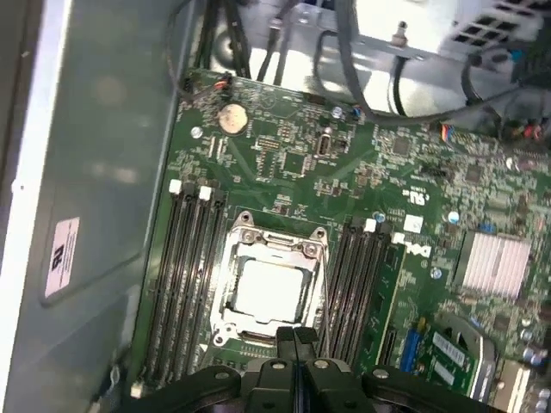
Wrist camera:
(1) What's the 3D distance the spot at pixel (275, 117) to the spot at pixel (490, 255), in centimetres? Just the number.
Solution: 18.7
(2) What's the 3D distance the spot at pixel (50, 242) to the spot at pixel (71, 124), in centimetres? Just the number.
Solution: 4.5
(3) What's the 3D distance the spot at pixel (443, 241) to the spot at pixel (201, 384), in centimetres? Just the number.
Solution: 21.7
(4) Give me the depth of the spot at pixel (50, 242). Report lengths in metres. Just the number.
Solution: 0.128
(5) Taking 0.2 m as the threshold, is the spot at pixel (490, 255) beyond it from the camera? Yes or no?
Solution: Yes
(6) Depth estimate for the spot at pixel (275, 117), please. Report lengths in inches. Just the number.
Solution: 9.7
